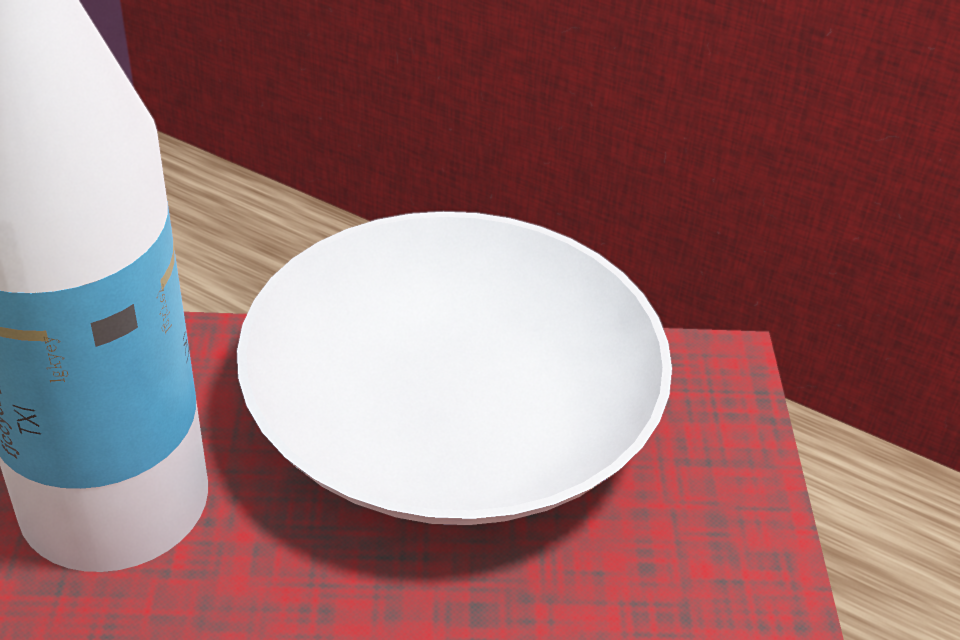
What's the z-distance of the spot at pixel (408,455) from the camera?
The range from the camera to the spot at pixel (408,455) is 42.9 centimetres.
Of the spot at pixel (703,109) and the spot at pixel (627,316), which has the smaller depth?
Between the spot at pixel (703,109) and the spot at pixel (627,316), the one more in the foreground is the spot at pixel (627,316).
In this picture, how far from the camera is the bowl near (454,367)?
The bowl near (454,367) is at a depth of 46.0 centimetres.
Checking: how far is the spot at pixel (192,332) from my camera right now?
In this image, the depth of the spot at pixel (192,332) is roughly 47.2 centimetres.
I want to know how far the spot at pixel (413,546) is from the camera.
The spot at pixel (413,546) has a depth from the camera of 40.7 centimetres.
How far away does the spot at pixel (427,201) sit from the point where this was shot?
From the lens, the spot at pixel (427,201) is about 101.6 centimetres away.
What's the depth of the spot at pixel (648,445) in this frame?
Looking through the camera, the spot at pixel (648,445) is about 44.3 centimetres away.
